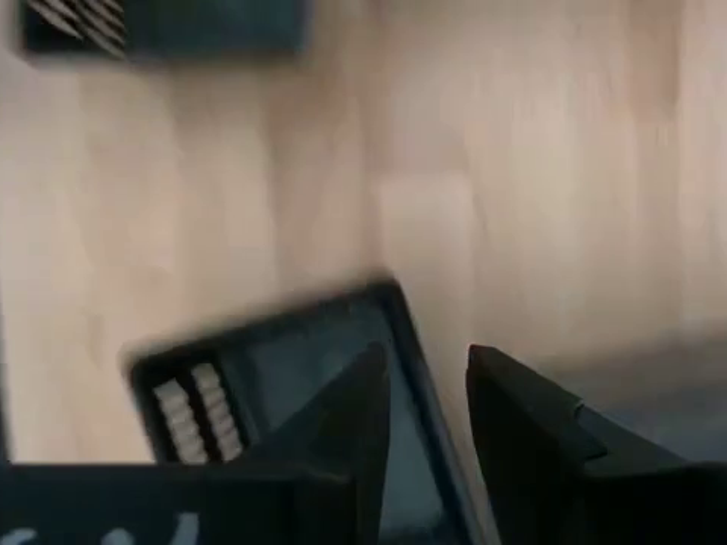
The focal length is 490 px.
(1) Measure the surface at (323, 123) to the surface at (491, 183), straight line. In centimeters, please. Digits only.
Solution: 8.1
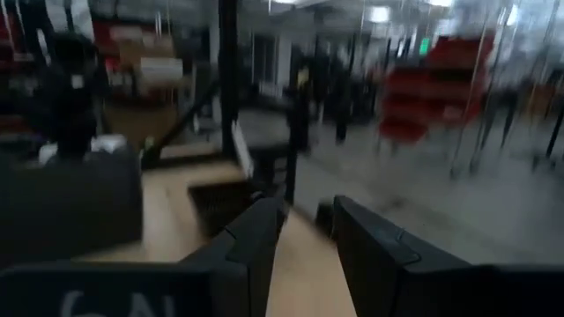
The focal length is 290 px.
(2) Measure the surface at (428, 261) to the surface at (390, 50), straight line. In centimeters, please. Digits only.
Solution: 423.0
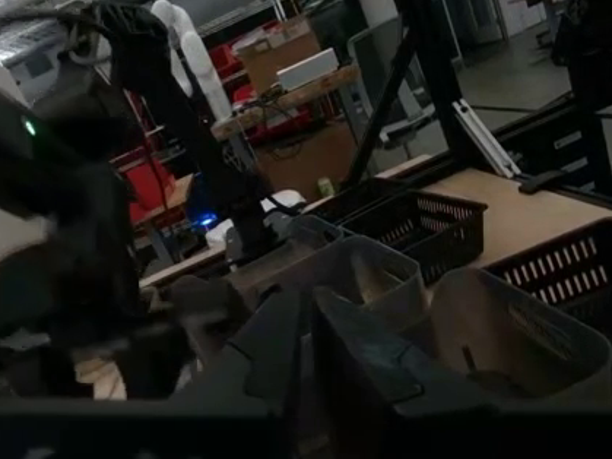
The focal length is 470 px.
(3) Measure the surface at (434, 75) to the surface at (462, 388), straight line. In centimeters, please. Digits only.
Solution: 76.8
